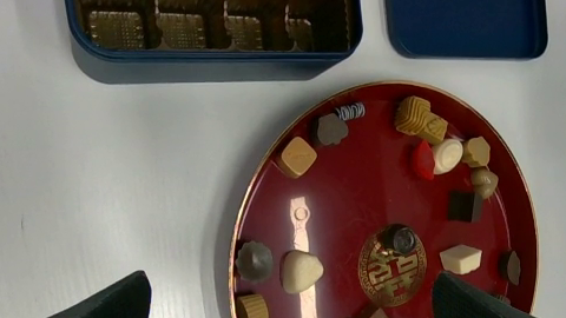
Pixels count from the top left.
If I flick the lid at (x=466, y=0) sideways toward whichever left-or-right border of the image is farthest, does it go left or right? left
Reading this image like a line of English text, which would you reach first, the chocolate at (x=303, y=272) or the lid at (x=466, y=0)? the chocolate
